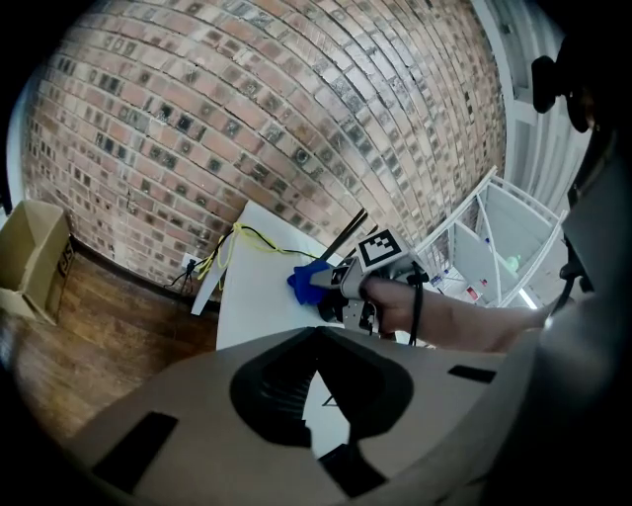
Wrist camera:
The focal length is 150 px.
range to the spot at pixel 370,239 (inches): 8.7
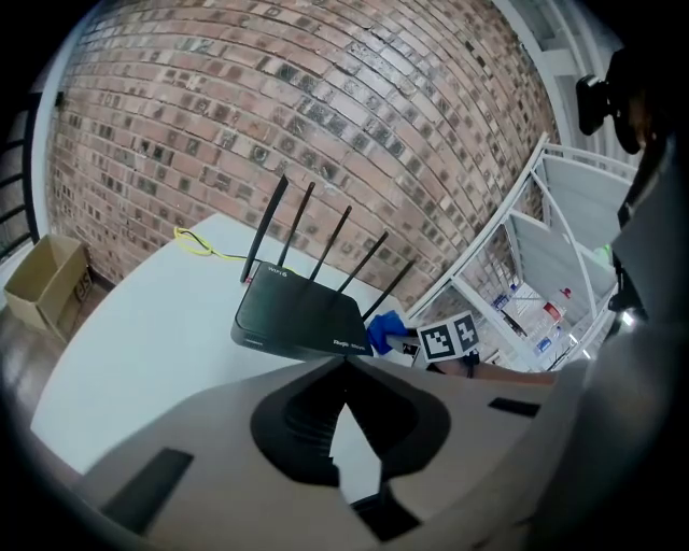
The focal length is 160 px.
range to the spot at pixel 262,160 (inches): 15.2
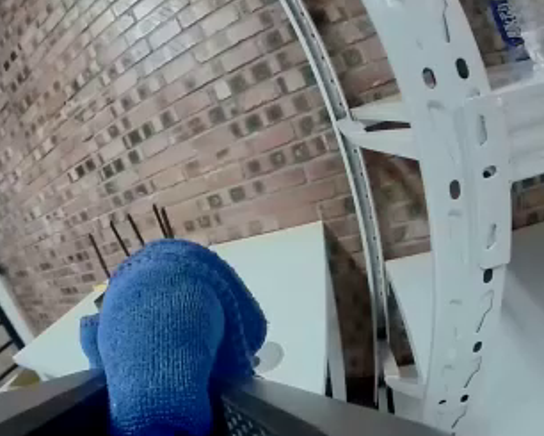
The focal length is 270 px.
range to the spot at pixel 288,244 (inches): 30.5
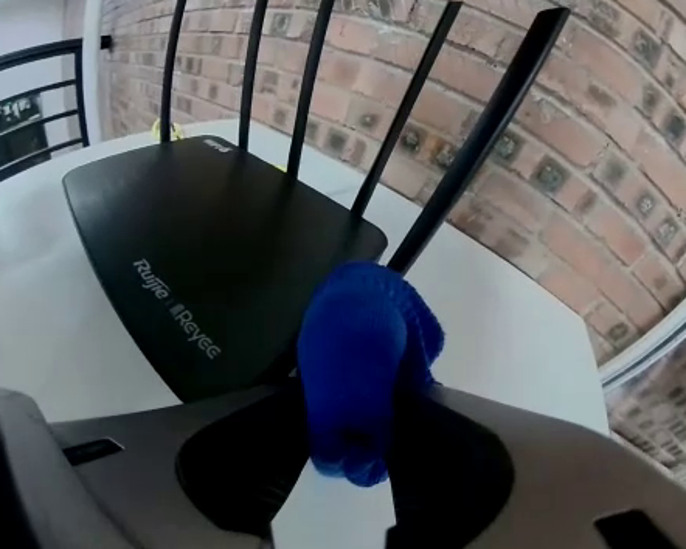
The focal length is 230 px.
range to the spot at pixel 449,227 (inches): 14.2
